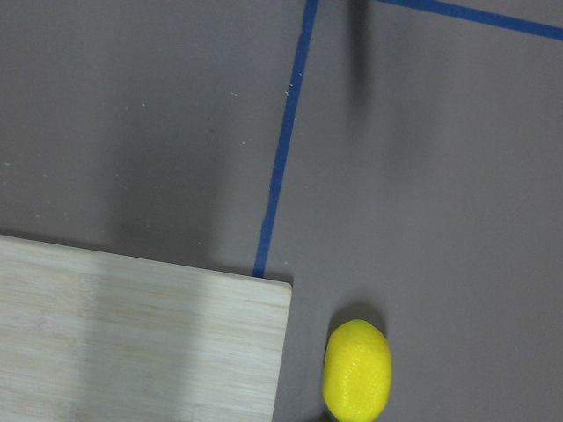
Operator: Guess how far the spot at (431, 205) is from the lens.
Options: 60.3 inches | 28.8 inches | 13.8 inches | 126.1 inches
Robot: 13.8 inches
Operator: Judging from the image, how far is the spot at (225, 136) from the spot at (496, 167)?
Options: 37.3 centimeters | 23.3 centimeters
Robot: 23.3 centimeters
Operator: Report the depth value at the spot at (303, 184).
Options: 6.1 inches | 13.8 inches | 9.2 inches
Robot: 13.8 inches
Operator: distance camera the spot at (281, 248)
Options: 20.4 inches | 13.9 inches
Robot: 13.9 inches
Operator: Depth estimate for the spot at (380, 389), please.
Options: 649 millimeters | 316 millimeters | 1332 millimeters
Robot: 316 millimeters
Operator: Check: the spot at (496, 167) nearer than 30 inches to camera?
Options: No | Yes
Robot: Yes
